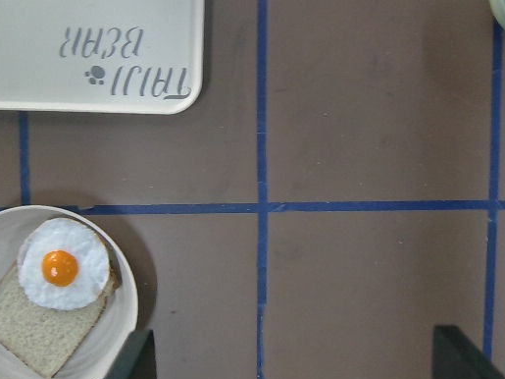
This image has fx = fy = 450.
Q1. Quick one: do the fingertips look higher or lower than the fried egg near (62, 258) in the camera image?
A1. Lower.

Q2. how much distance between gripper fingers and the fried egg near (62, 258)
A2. 349 millimetres.

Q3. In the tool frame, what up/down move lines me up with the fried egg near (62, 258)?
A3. Down: 51 millimetres.

